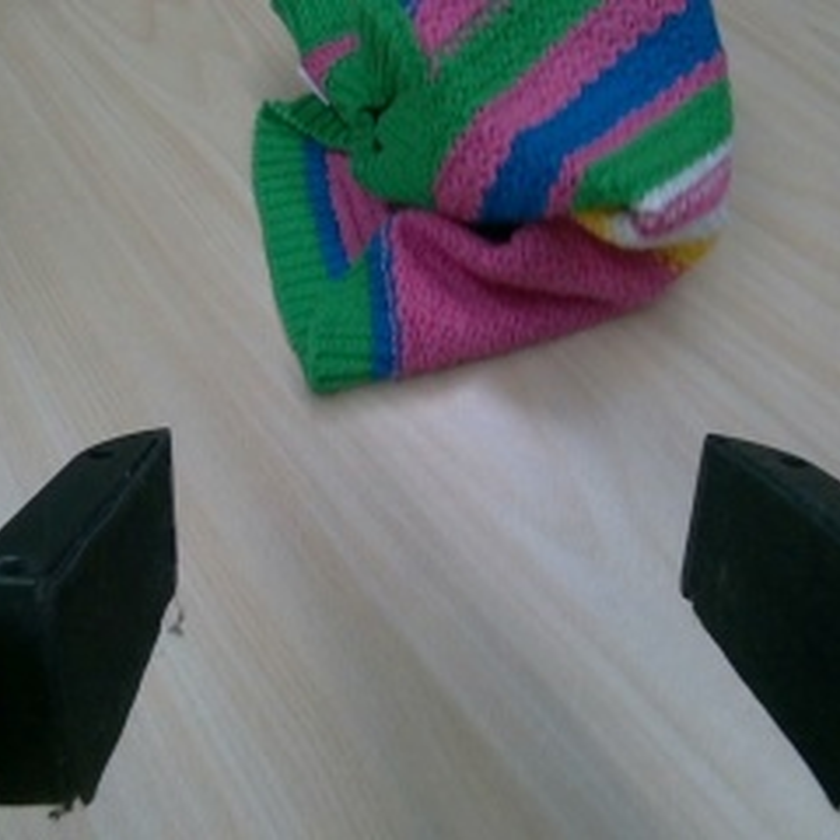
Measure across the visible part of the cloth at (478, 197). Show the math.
Actual span ≈ 13.5 cm
Opposite edges: (257, 197), (726, 197)
Span in the image = 726 − 257 = 469 px
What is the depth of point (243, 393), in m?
0.21
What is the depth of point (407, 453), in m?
0.20
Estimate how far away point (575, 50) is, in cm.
18.6
